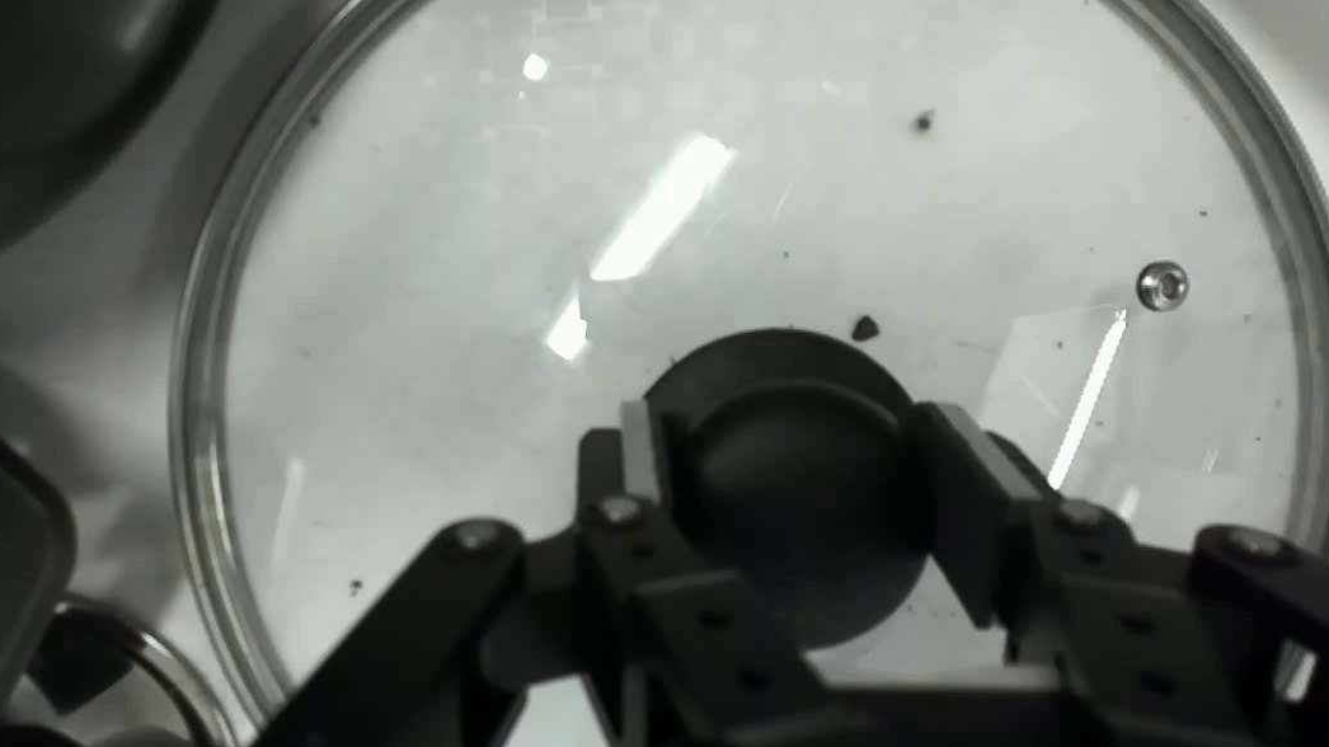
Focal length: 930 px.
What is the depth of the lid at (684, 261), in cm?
20.0
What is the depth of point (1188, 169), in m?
0.199
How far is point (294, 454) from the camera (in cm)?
21.7
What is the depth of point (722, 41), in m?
0.203
